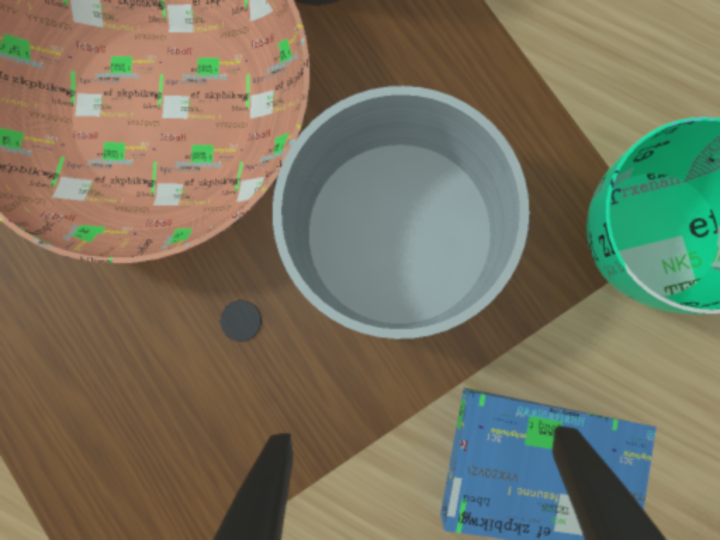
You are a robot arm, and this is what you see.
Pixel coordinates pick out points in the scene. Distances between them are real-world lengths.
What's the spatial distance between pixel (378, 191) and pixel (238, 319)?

106 mm

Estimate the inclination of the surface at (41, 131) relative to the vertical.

54°

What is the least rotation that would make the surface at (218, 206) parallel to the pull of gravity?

50°

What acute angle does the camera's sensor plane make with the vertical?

83°

